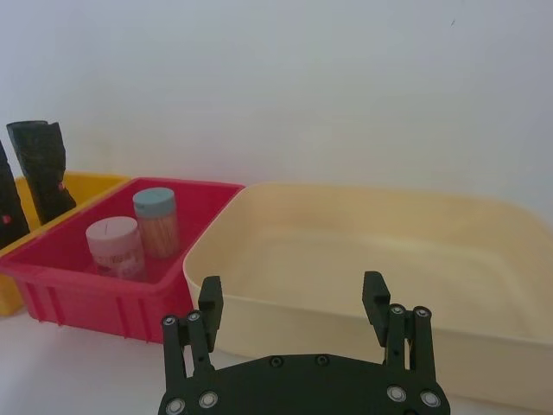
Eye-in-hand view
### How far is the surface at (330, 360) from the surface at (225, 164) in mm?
476 millimetres.

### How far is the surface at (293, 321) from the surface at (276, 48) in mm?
365 millimetres.

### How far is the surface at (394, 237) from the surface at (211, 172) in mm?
309 millimetres.

